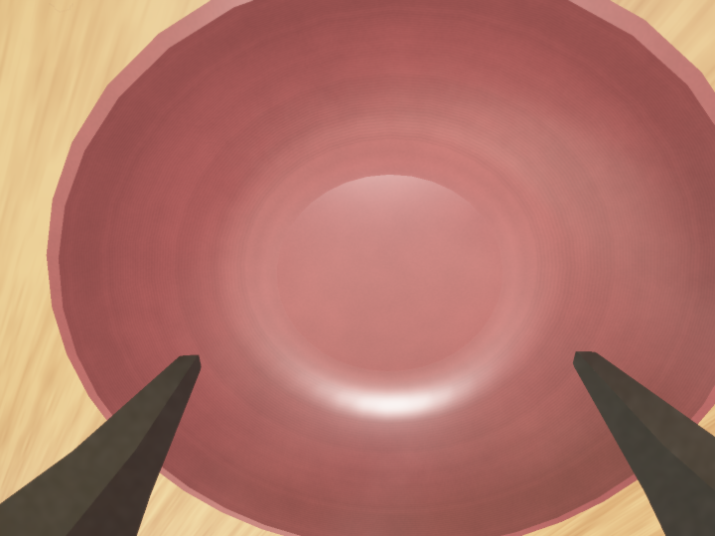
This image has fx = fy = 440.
Lining up with the bowl seen at column 393, row 254 — what's the left/right and up/down move for the gripper (millimetres)? -> right by 4, up by 14
How far apart sideways are the gripper tips and point column 624, row 127, and in what direction (millimetres)? -> right by 56
What planar nudge makes the fingers point straight at point column 218, row 393 (millimetres)? -> left by 60, down by 37
Hey, is the hand aimed at point column 43, row 156 to within about 51 mm? Return a boolean. -> False
